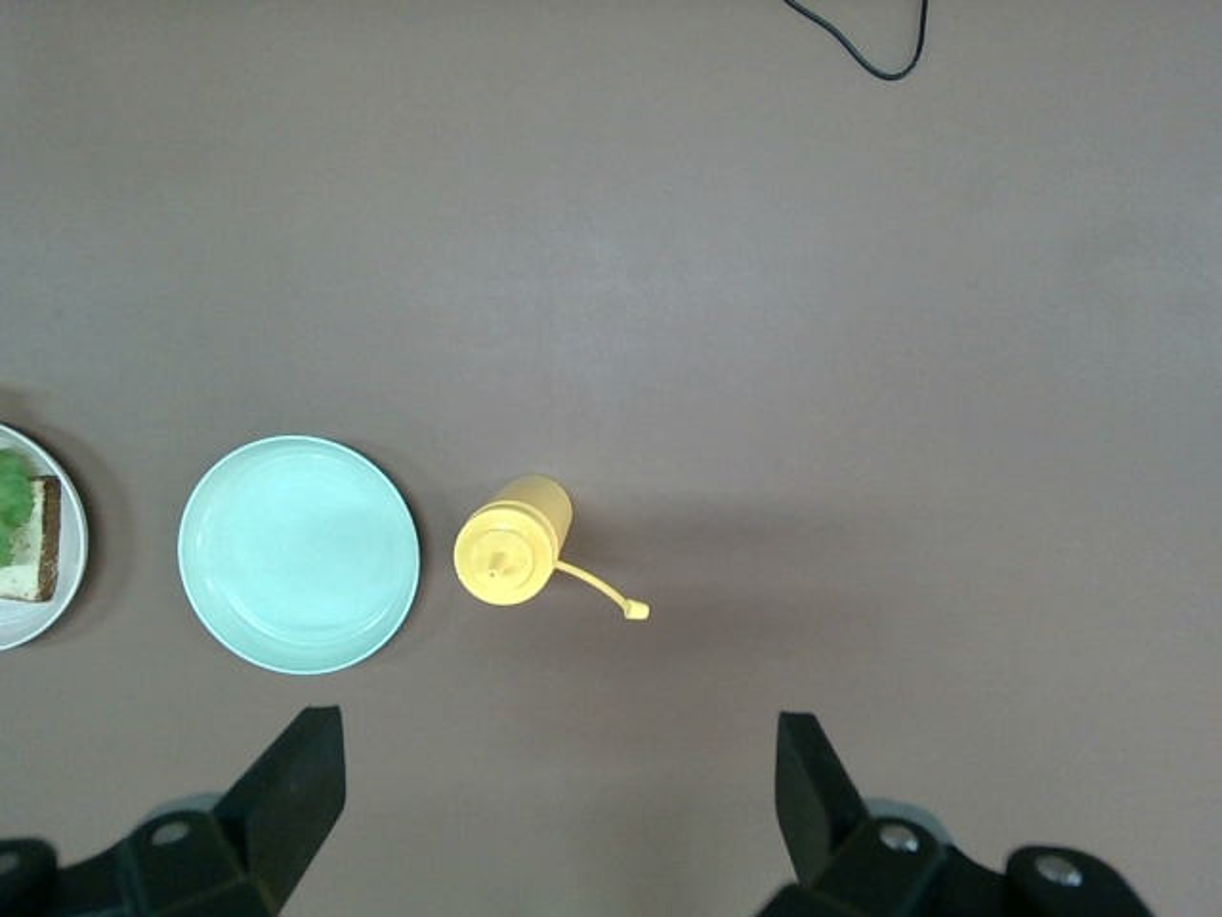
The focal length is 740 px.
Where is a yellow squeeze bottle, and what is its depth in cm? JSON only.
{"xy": [506, 549], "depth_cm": 44.7}
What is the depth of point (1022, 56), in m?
0.580
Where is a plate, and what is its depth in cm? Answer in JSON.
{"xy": [298, 545], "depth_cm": 61.6}
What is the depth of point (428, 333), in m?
0.606
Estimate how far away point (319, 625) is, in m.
0.623
